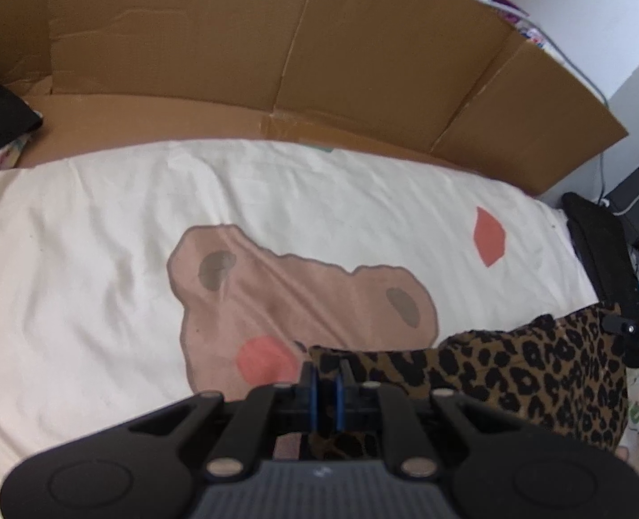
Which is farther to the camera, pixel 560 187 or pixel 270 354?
pixel 560 187

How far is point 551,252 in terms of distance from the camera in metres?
0.358

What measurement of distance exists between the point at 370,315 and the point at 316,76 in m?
0.252

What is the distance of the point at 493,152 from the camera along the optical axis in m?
0.382

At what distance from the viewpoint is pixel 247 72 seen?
0.306 m

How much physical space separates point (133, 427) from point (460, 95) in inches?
15.84

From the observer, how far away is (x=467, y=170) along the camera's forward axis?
0.408 metres

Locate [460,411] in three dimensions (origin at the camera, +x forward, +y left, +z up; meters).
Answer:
(0.076, -0.038, -0.040)

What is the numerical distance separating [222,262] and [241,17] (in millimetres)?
246

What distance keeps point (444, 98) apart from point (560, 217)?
0.968 feet

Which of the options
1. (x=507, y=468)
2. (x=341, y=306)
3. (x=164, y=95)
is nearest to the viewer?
(x=507, y=468)

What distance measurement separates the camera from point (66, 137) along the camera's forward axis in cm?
24.8

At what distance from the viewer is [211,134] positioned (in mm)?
300

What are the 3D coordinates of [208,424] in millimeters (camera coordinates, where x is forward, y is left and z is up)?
(76, 30, -43)

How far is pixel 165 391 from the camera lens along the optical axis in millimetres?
161

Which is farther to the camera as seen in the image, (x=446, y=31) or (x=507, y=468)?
(x=446, y=31)

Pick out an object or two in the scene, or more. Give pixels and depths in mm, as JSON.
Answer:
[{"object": "cream sheet", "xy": [102, 267], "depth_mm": 182}, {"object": "leopard-print garment", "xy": [527, 370], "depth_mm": 201}]

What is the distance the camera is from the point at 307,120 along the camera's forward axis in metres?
0.353
